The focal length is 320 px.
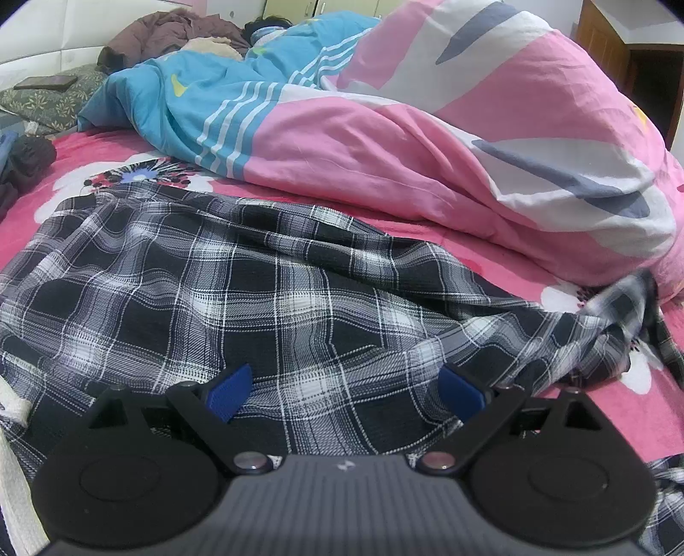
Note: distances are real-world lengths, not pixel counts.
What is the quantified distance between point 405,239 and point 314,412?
0.166 meters

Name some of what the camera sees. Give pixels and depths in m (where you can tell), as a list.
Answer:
- pink floral bed sheet (107, 170): 0.300 m
- patterned pillow (56, 99)
- brown coat (170, 30)
- black-and-white plaid garment (256, 291): 0.184 m

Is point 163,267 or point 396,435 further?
point 163,267

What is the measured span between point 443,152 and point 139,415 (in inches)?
13.50

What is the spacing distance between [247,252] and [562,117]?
356 mm

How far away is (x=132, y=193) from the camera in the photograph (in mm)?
228

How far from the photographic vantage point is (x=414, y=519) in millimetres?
45

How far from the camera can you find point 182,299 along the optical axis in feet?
0.536

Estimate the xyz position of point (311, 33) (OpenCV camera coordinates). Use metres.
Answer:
(-0.075, -0.601, 0.556)

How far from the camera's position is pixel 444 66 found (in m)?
0.311

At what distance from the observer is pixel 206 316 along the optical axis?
159mm

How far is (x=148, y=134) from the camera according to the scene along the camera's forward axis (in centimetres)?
34.8

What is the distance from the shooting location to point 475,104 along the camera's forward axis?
314 millimetres

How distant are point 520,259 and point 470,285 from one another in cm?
18.7

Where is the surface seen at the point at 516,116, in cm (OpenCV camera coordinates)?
(20.0, -20.4, 28.8)

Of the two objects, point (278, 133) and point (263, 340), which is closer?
point (263, 340)

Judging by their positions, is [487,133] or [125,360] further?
[487,133]

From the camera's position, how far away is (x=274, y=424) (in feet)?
0.397
